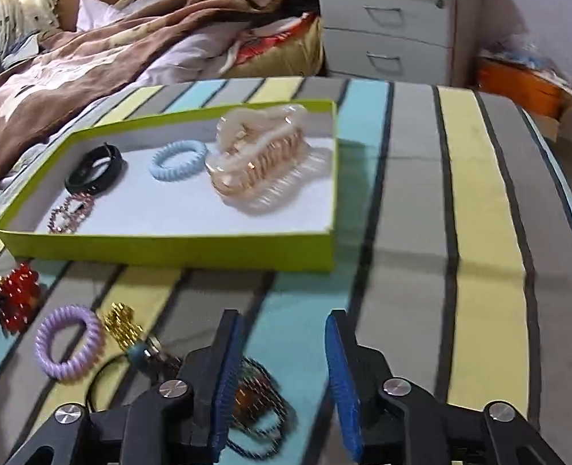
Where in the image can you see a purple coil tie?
[70,341]

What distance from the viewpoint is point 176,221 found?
24.3 cm

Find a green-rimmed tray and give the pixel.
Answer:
[170, 245]

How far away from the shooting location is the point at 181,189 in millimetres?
267

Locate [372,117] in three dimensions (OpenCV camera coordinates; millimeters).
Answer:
(83, -110, 318)

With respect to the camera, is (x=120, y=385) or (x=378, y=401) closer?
(x=378, y=401)

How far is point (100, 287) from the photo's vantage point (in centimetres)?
21.1

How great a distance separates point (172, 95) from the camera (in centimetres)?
42.1

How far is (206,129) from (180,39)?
58.5 centimetres

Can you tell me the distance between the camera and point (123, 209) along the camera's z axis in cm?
26.1

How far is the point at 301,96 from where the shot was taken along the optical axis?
0.365 m

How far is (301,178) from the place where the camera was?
25.7 cm

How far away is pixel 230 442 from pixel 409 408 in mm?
104

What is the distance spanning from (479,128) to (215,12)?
0.767 m

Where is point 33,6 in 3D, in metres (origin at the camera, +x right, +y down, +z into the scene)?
(-1.832, -1.654, 1.654)

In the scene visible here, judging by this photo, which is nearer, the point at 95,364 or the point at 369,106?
the point at 95,364

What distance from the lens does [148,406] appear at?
0.069 m

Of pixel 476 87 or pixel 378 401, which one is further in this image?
pixel 476 87

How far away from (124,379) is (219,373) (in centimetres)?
11.4
